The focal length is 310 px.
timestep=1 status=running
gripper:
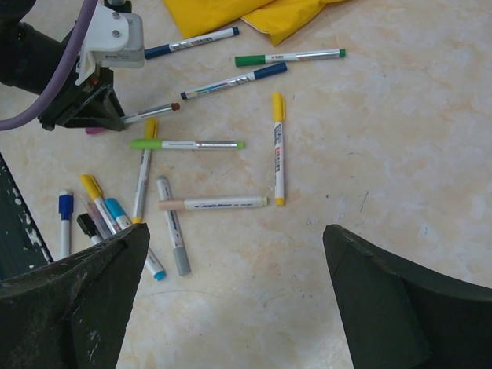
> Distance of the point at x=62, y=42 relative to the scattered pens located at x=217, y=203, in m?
0.221
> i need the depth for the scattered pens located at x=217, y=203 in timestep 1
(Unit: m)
0.345
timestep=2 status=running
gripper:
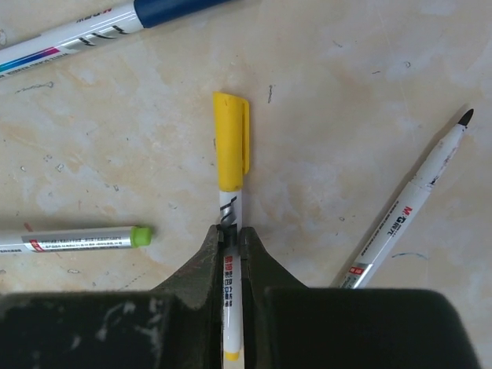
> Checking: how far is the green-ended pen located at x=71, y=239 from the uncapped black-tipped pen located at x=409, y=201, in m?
0.156
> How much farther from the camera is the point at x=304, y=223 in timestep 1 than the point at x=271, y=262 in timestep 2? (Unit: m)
0.240
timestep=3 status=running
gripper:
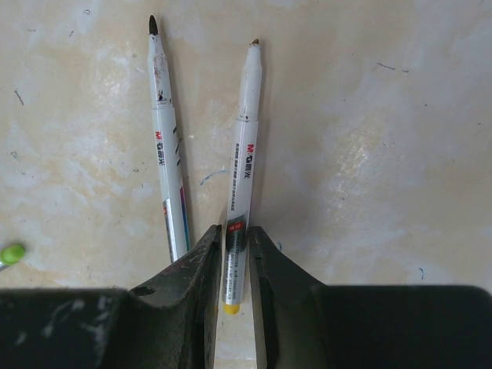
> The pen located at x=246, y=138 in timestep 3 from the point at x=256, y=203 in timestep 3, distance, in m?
0.033
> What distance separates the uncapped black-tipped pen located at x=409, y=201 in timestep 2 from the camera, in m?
0.133
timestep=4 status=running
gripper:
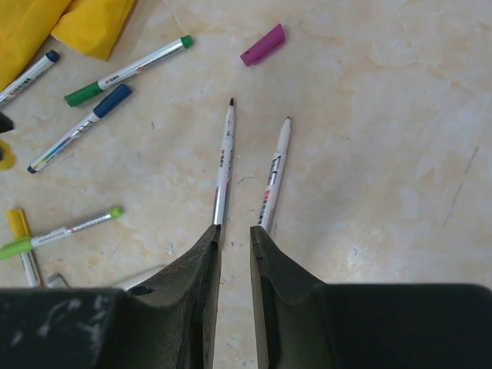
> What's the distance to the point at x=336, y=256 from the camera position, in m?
0.253
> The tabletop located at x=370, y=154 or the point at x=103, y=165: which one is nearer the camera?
tabletop located at x=370, y=154
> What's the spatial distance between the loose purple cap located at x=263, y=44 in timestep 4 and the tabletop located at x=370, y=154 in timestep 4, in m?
0.125
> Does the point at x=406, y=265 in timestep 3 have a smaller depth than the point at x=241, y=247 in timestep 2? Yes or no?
no
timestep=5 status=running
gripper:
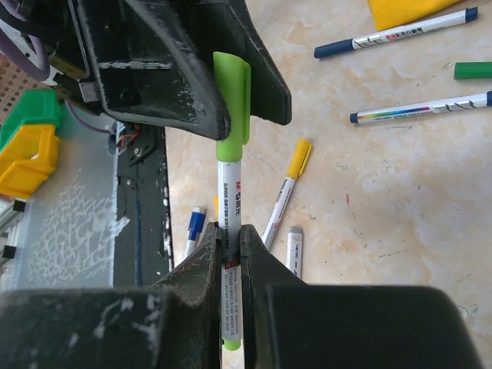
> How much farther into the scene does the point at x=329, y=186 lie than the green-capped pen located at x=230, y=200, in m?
0.153
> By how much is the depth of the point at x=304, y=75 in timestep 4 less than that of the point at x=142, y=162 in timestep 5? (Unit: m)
0.235
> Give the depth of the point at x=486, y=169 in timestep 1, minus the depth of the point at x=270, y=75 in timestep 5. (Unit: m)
0.202
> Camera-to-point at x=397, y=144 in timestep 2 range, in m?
0.134
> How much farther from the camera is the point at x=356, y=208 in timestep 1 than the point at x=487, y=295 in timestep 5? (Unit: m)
0.139
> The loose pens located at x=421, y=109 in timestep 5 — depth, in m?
0.244
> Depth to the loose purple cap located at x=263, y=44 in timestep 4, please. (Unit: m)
0.254
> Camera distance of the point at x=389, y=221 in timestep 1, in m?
0.321
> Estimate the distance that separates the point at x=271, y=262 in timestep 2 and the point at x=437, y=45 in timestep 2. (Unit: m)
0.107
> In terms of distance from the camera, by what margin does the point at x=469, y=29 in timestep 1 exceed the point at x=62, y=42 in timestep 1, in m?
0.071
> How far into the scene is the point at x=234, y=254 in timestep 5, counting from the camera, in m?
0.134
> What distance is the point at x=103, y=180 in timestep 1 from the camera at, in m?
0.398
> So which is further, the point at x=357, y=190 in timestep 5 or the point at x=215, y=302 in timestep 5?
point at x=357, y=190 in timestep 5
